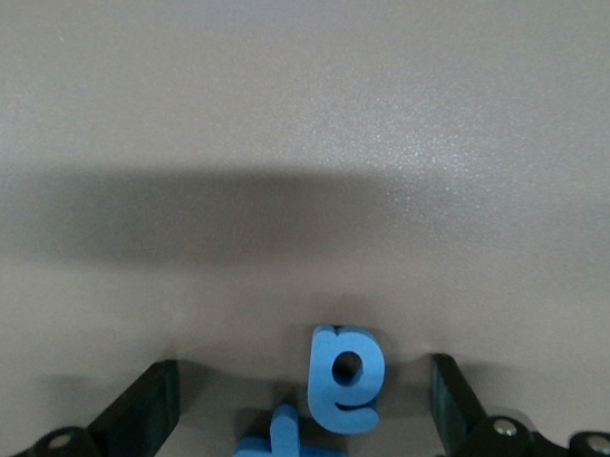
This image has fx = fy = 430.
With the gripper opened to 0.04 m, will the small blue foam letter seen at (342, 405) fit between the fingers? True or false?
true

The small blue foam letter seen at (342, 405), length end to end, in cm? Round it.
about 3 cm

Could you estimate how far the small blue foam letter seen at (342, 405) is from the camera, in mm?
about 138 mm

